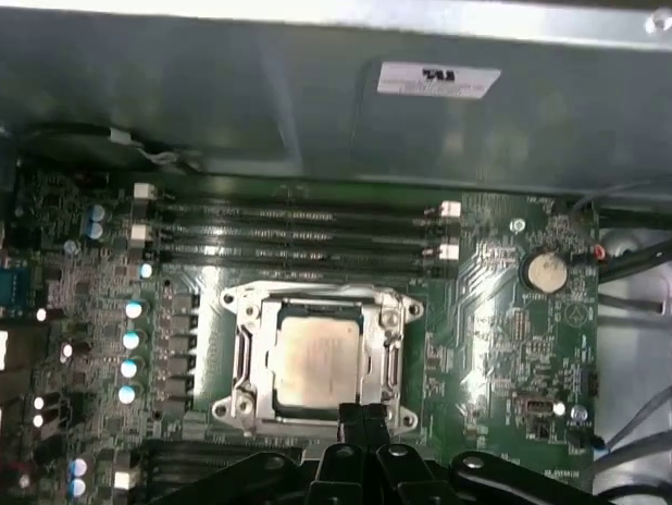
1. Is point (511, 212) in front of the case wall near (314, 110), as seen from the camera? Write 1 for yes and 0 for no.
0
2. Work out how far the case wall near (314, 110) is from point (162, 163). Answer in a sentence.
The Euclidean distance from the case wall near (314, 110) to point (162, 163) measures 10.3 centimetres.
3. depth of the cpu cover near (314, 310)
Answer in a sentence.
Relative to the camera, the cpu cover near (314, 310) sits at a depth of 21.4 centimetres.
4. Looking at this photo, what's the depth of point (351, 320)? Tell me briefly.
The depth of point (351, 320) is 21.3 centimetres.
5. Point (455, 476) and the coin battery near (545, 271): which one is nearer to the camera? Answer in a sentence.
For point (455, 476) versus the coin battery near (545, 271), closer to the camera is point (455, 476).
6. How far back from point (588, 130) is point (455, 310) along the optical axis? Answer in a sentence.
Along the depth axis, point (455, 310) lies beyond point (588, 130) by 8.0 centimetres.
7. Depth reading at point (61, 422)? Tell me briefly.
The camera is separated from point (61, 422) by 20.3 centimetres.
